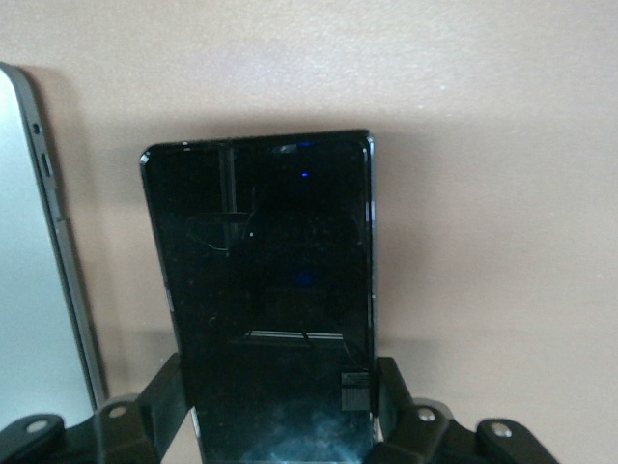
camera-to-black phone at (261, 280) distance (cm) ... 12.1
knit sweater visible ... false
